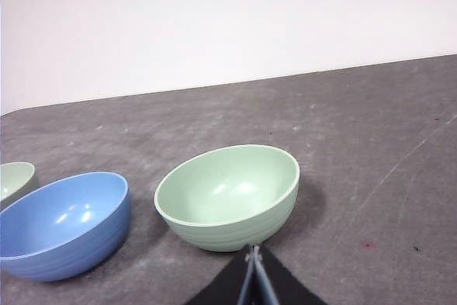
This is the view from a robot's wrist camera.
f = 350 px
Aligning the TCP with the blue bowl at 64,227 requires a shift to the left.
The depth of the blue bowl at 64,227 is 15.2 inches.
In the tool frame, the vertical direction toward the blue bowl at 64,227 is down.
